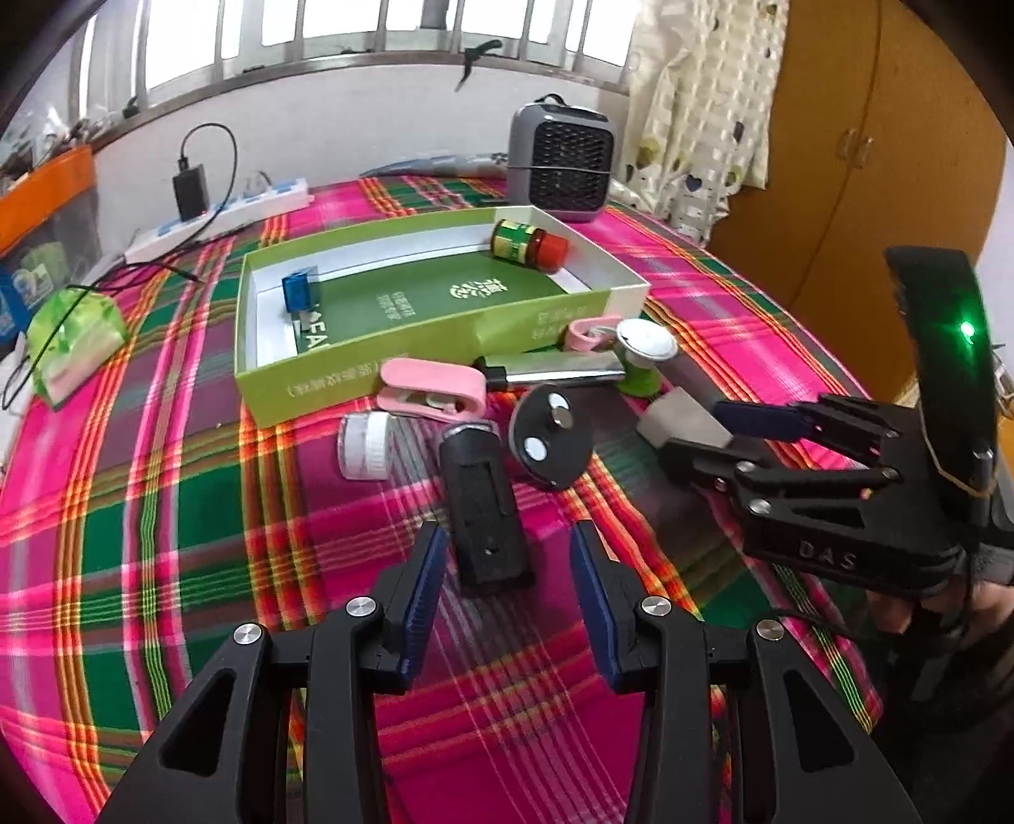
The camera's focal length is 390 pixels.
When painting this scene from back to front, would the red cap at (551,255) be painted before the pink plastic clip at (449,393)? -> yes
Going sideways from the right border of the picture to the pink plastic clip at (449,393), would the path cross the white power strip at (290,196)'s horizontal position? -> no
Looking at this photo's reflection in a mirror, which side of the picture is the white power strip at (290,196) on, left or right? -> right
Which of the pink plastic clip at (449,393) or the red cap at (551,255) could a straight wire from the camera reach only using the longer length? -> the red cap
